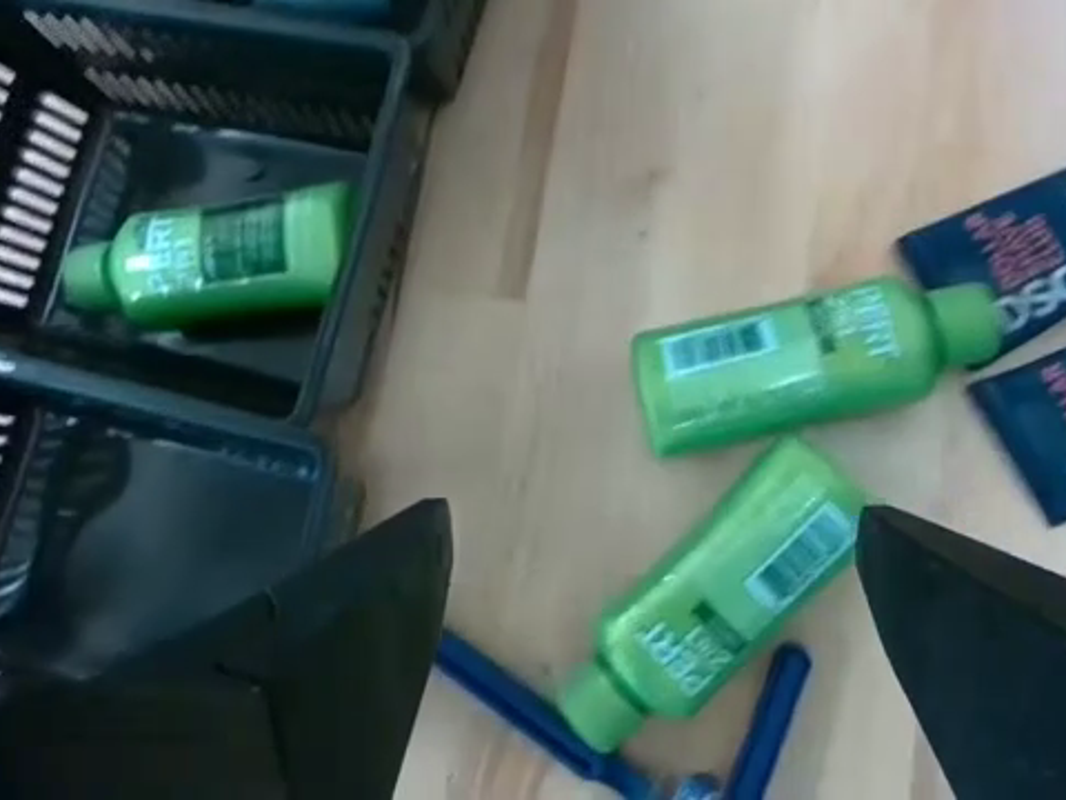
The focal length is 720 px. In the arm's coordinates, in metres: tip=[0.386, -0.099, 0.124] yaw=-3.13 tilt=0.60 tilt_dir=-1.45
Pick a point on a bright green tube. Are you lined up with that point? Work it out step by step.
Bright green tube: at (729, 590)
Going straight down, the gripper lands at: (654, 556)
Offset right in the image ≈ 0.019 m
Offset up in the image ≈ -0.009 m
Image right, in the arm's axes = (cos(yaw), sin(yaw)) = (cos(-3.13), sin(-3.13)) = (-1.000, -0.012)
Image up, in the arm's axes = (-sin(yaw), cos(yaw)) = (0.012, -1.000)
Move = offset right × image right + offset up × image up = 0.019 × (-1.000, -0.012) + (-0.009) × (0.012, -1.000) = (-0.019, 0.009) m
Goal = tip + move = (0.386, -0.099) + (-0.019, 0.009) = (0.367, -0.090) m
Length of the move = √((-0.019)² + 0.009²) = 0.021 m
Lined up (within 0.02 m)? 0.021 ≥ 0.02, so no
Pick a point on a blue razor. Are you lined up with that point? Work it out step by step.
Blue razor: at (538, 712)
Going straight down, the gripper lands at: (654, 556)
Offset right in the image ≈ -0.036 m
Offset up in the image ≈ -0.045 m
Image right, in the arm's axes = (cos(yaw), sin(yaw)) = (cos(-3.13), sin(-3.13)) = (-1.000, -0.012)
Image up, in the arm's axes = (-sin(yaw), cos(yaw)) = (0.012, -1.000)
Move = offset right × image right + offset up × image up = -0.036 × (-1.000, -0.012) + (-0.045) × (0.012, -1.000) = (0.035, 0.045) m
Goal = tip + move = (0.386, -0.099) + (0.035, 0.045) = (0.421, -0.054) m
Length of the move = √(0.035² + 0.045²) = 0.057 m
Lined up (within 0.02 m)? 0.057 ≥ 0.02, so no
